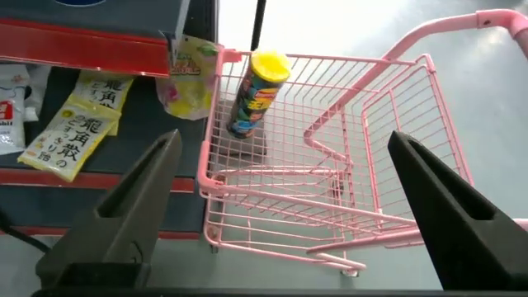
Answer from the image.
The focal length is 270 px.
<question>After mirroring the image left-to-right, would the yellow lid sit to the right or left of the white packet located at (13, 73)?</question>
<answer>left</answer>
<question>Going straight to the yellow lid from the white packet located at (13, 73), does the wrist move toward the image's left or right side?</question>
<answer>right</answer>
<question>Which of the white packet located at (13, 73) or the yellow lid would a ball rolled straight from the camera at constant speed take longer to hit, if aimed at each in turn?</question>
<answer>the white packet</answer>
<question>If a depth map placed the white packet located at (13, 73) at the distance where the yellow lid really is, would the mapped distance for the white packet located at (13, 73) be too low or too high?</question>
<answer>too low</answer>
